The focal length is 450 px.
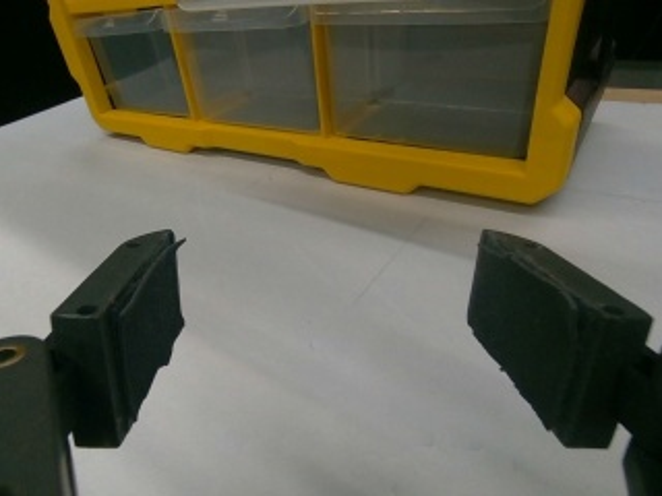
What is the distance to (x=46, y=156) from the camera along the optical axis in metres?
0.389

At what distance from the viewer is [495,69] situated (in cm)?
21.8

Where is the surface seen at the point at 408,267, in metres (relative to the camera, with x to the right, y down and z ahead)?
(0.036, 0.009, 0.216)

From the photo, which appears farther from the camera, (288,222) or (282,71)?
(282,71)

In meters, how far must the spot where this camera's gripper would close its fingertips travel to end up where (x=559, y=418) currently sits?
0.057

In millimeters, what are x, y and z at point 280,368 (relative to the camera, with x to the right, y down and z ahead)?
(-20, 46, 172)

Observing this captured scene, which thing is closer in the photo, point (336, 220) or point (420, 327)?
point (420, 327)

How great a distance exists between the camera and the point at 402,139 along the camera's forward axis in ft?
0.869

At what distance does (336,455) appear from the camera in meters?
0.143

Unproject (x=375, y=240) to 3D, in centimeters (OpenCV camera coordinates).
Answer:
(2.2, -0.4, 23.6)

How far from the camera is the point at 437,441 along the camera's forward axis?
0.476 feet

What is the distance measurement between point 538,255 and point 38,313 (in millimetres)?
221

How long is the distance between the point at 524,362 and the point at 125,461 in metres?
0.128

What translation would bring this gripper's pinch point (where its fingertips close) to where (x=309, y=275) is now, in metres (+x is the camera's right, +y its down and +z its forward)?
(-0.009, 0.007, 0.105)

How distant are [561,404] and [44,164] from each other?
1.396ft

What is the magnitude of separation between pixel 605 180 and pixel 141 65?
0.332 metres

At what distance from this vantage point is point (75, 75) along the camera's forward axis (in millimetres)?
385

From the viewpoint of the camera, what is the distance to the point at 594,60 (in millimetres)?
249

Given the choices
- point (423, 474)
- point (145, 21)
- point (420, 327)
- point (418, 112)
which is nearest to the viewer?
point (423, 474)

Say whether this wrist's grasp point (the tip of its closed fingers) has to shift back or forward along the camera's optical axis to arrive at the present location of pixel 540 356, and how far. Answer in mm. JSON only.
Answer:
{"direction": "back", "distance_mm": 28}

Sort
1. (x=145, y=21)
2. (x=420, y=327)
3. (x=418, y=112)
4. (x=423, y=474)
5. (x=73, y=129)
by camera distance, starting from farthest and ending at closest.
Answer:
(x=73, y=129) > (x=145, y=21) > (x=418, y=112) > (x=420, y=327) > (x=423, y=474)

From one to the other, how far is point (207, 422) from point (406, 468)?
6.8 centimetres

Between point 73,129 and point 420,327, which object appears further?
point 73,129

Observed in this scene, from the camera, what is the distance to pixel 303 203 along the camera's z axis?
0.273m

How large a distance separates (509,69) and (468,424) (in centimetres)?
15.9

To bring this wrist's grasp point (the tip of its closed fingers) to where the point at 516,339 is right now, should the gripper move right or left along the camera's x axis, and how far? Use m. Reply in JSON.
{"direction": "right", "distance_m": 0.038}

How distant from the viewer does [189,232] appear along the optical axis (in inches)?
10.17
